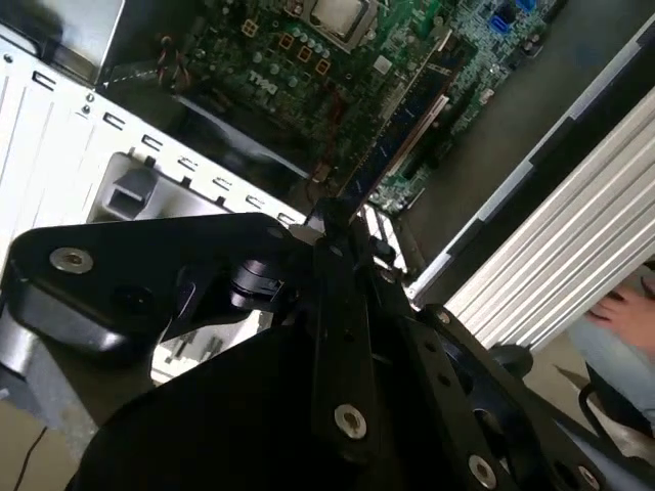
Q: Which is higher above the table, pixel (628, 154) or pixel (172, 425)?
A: Pixel (172, 425)
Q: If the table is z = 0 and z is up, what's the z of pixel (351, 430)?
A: Roughly 35.8 cm
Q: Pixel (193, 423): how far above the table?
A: Roughly 35.9 cm
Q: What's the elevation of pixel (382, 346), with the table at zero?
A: Roughly 32.3 cm
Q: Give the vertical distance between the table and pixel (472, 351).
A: Roughly 32.2 cm
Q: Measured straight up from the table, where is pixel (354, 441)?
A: Roughly 36.0 cm
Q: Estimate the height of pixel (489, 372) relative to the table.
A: Roughly 32.8 cm
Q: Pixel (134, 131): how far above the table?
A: Roughly 16.9 cm
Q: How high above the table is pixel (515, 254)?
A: Roughly 0.0 cm
